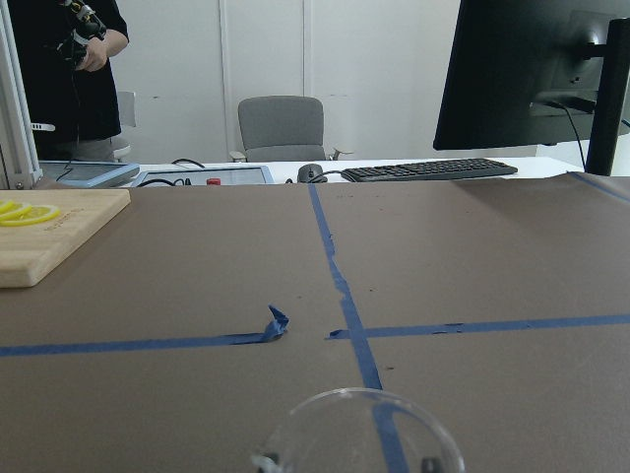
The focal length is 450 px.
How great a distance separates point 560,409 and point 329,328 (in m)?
0.14

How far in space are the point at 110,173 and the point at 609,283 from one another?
0.99 meters

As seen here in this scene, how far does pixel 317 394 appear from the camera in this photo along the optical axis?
0.24 m

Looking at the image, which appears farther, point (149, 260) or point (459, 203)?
point (459, 203)

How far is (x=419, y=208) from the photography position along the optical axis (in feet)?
1.82

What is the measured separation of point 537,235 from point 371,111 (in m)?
2.18

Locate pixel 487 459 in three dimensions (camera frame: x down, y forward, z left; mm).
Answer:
(99, 200, -76)

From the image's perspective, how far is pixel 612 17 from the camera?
75.3 cm

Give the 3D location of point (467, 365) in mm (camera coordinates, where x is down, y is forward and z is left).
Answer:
(76, 264, -88)

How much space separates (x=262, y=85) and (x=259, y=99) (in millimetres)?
201

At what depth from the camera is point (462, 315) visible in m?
0.32

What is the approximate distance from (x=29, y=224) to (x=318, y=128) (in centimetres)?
202.9

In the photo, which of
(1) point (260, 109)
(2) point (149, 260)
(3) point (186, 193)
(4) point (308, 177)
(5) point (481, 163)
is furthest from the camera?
(1) point (260, 109)

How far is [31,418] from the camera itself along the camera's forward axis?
222mm

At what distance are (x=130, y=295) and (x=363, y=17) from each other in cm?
237.2

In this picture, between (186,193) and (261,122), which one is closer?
(186,193)

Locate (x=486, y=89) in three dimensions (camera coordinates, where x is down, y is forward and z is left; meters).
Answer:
(-0.228, 0.713, -0.267)

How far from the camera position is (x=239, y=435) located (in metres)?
0.21

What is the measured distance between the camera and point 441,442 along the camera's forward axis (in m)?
0.21

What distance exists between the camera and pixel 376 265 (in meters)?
0.39

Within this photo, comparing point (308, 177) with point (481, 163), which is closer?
point (308, 177)

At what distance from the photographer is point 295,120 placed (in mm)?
2322

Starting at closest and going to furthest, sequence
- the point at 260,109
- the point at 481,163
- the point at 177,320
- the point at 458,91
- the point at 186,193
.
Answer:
the point at 177,320 < the point at 186,193 < the point at 458,91 < the point at 481,163 < the point at 260,109
